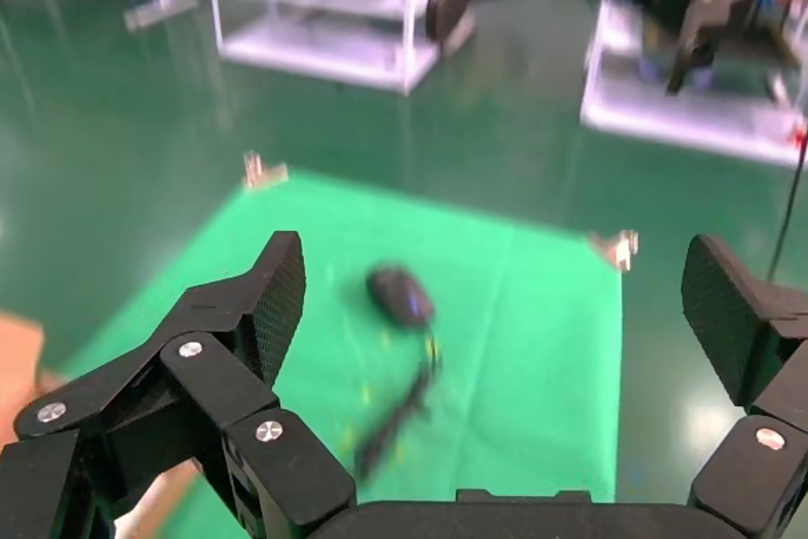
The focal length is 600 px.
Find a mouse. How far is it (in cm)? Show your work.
Position in the image: (399, 289)
Edge pixels: (377, 267), (427, 329)
Size in the image = sqrt((427 - 377)^2 + (329 - 267)^2) = 80 px
True size: about 9.4 cm
Depth = focal length * true size / size in the image = 600 * 9.4 / 80 = 70.5 cm
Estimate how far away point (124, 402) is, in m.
0.099
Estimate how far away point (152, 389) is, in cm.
10.4
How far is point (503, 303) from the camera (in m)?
0.721
